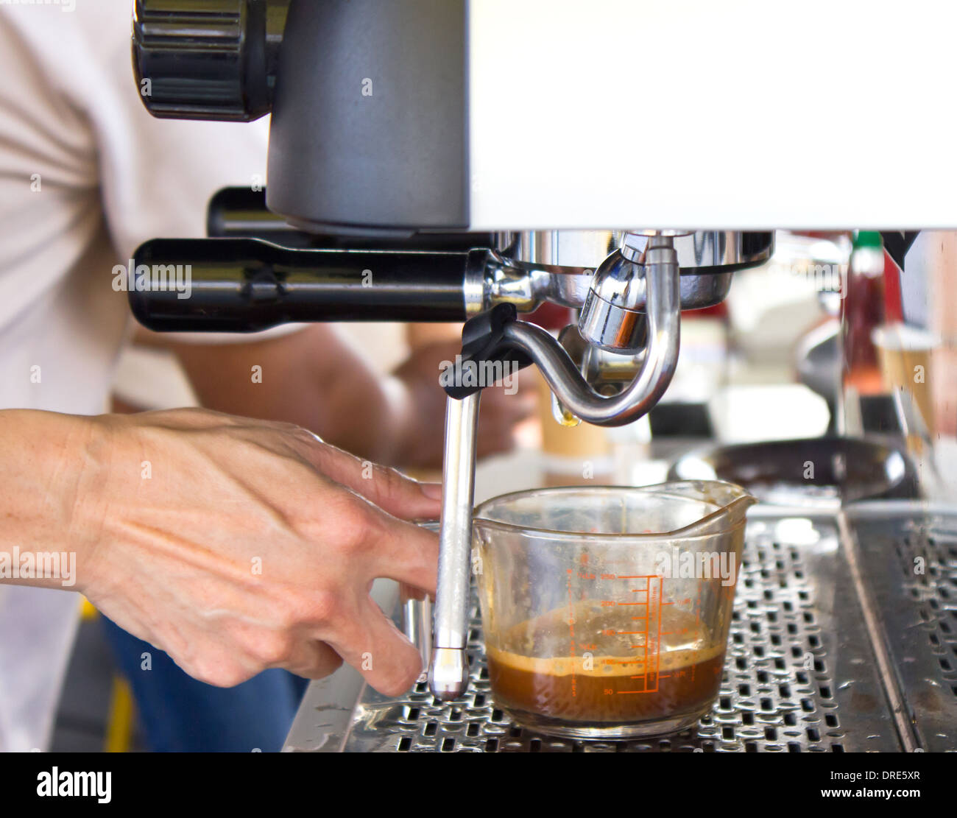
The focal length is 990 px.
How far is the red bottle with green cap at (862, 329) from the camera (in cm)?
77.1
